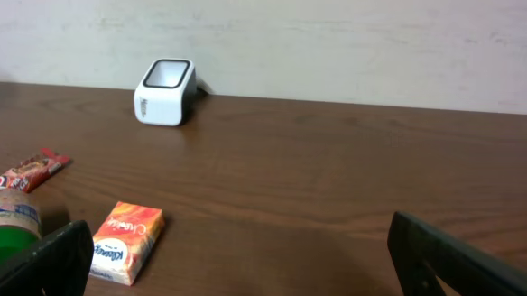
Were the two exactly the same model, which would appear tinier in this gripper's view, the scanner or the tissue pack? the scanner
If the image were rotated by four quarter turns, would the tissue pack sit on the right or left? left
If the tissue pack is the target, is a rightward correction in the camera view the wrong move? yes
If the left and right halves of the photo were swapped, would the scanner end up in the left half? no
